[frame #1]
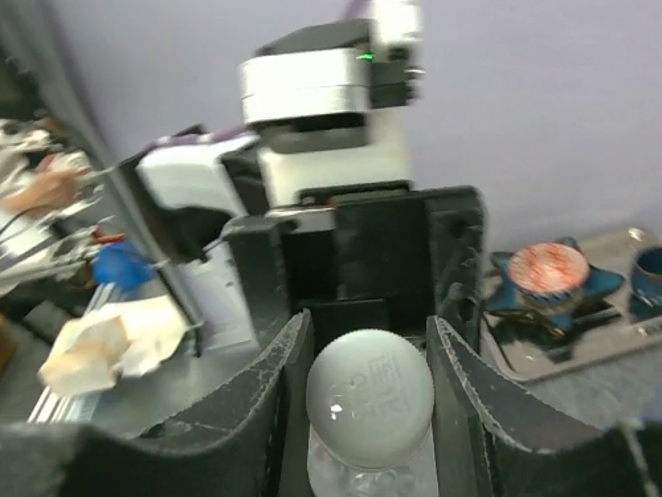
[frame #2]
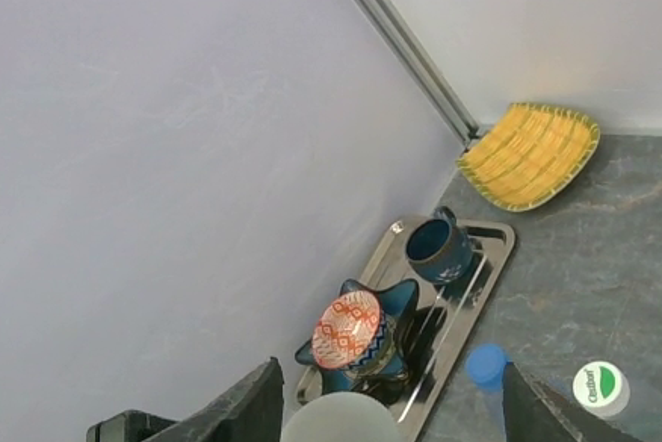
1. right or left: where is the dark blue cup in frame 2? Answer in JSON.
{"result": "right"}
